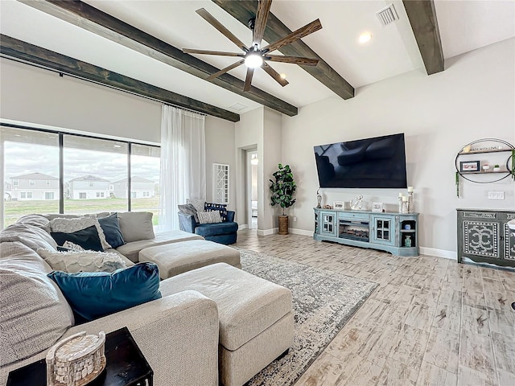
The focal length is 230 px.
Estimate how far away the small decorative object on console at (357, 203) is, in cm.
482.4
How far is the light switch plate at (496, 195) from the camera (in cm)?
341.1
